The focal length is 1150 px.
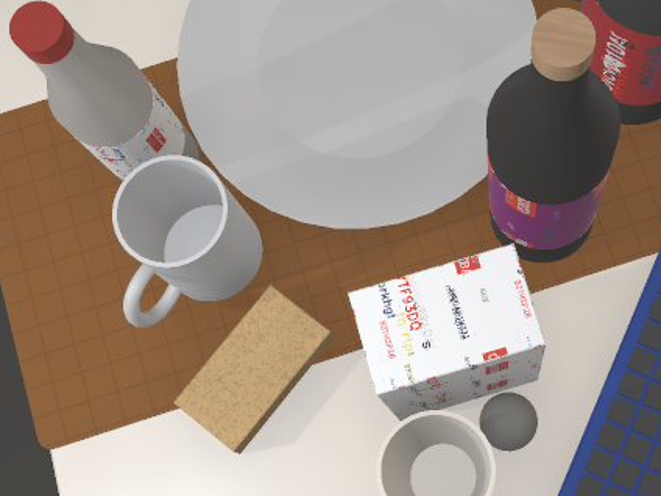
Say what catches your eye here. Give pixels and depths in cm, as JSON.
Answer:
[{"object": "cup", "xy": [435, 470], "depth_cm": 78.7}, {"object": "mug", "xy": [176, 228], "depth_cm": 85.6}, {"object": "box", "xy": [449, 333], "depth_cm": 65.1}]

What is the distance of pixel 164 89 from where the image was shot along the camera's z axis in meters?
0.89

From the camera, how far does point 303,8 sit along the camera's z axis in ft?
2.90

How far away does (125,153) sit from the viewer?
77.1 centimetres

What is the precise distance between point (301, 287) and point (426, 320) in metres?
0.20

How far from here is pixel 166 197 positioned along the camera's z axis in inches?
32.04

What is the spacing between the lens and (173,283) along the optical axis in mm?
792

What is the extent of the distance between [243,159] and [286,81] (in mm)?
70

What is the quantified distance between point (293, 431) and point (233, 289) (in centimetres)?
10.9

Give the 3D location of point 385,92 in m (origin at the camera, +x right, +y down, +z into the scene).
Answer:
(0.041, -0.115, 0.858)

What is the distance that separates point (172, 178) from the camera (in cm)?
79.0

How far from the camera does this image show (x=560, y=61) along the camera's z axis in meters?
0.53

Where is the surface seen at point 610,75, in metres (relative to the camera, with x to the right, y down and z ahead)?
(0.187, -0.116, 0.760)

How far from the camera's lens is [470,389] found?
2.419ft
